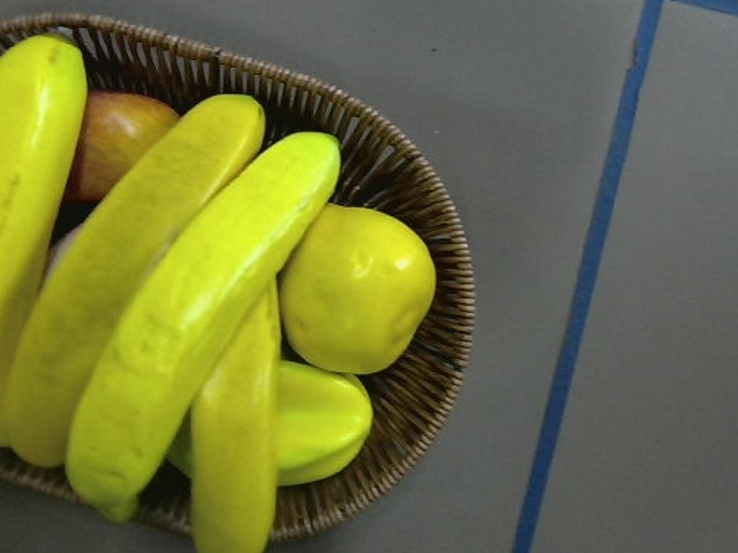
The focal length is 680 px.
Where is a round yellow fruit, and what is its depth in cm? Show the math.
Location: (357, 278)
Endpoints: (314, 363), (395, 220)
Span in the image = sqrt((395 - 314)^2 + (363 - 220)^2) = 164 px
Actual span ≈ 7.5 cm
Depth = focal length * actual span / span in the image = 680 * 7.5 / 164 = 31.1 cm
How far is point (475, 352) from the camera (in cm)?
37.4
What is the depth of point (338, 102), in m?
0.32
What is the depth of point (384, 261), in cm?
29.8
